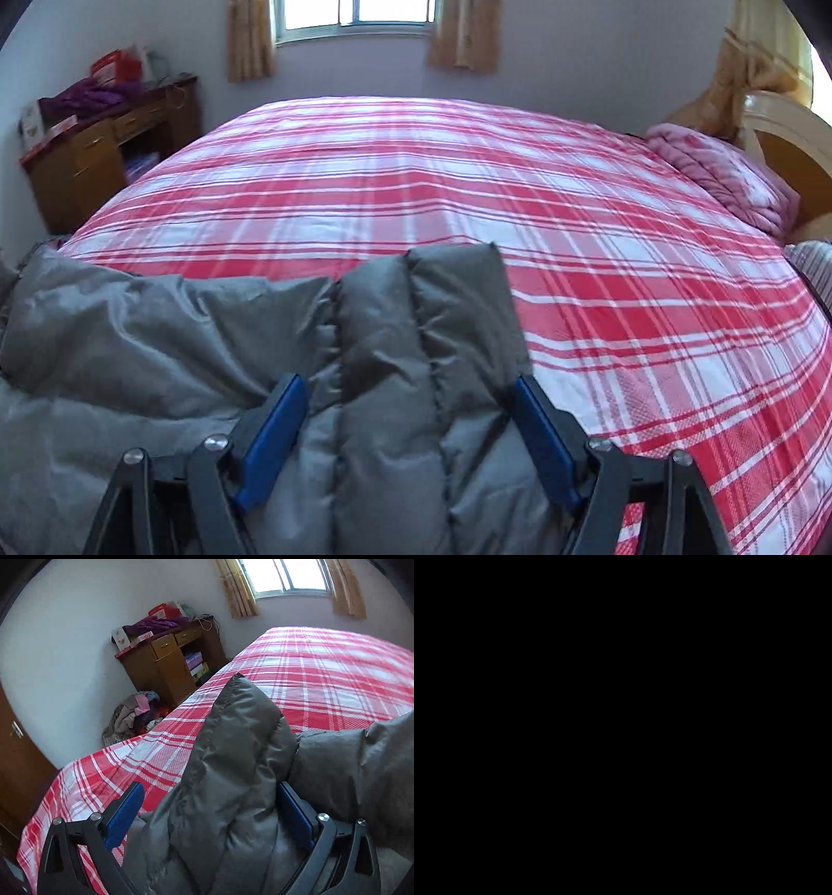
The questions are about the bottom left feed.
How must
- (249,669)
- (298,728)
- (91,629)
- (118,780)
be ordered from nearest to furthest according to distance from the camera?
(298,728) < (118,780) < (249,669) < (91,629)

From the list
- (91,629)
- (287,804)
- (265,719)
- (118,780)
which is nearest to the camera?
(287,804)

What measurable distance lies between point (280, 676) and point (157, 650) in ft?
3.88

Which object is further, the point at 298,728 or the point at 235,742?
the point at 298,728

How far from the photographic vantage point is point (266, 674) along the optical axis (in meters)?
0.33

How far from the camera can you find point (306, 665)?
315mm

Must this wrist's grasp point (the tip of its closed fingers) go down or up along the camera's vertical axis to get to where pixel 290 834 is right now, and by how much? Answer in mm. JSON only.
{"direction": "down", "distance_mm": 24}

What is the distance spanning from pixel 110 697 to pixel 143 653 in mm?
588

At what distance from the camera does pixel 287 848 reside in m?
0.07

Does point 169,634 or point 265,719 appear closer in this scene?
point 265,719

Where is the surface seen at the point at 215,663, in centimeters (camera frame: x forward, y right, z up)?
(183.3, 8.3, 89.9)

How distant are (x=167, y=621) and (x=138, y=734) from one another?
1128 millimetres

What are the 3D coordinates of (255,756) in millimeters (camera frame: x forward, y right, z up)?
(99, 30, -13)

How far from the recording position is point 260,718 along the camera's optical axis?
108mm

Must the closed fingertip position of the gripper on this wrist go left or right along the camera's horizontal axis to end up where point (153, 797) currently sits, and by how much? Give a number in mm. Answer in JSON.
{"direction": "left", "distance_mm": 71}

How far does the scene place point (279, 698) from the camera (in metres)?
0.25

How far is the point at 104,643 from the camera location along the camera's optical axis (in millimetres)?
1180

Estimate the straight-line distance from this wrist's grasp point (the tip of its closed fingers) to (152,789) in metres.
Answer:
0.11

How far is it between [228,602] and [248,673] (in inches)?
68.38

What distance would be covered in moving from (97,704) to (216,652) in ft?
4.98

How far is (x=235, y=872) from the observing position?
6.3 cm

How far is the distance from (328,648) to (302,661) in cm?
20.8

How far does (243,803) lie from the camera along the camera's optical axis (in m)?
0.09

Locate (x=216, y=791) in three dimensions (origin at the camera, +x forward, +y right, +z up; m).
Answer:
(0.090, 0.004, -0.032)

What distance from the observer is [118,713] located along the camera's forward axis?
134.1 cm

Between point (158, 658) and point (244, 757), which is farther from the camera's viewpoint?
point (158, 658)

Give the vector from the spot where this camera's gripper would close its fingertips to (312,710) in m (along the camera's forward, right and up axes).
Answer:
(0.075, 0.160, 0.074)
